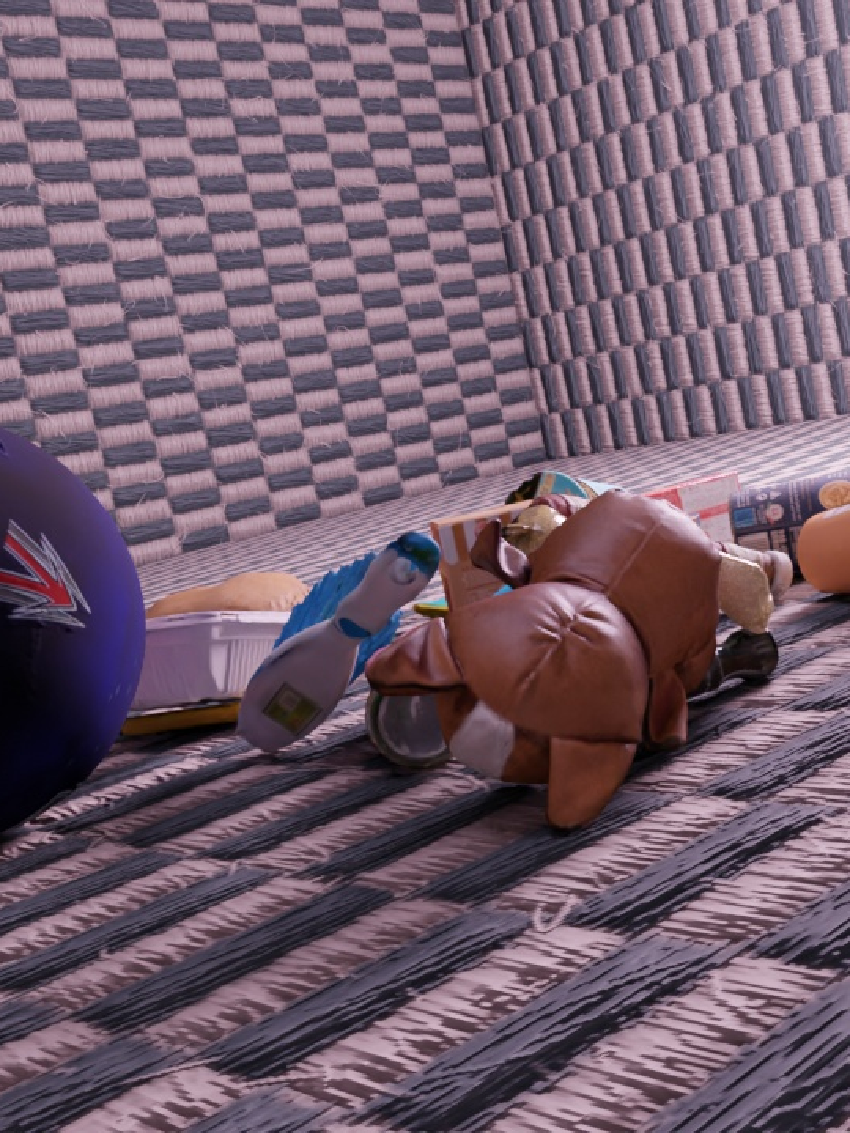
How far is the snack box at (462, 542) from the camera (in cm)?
121.8
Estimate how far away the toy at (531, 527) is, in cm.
80.6
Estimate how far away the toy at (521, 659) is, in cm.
68.9
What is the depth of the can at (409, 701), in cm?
82.9
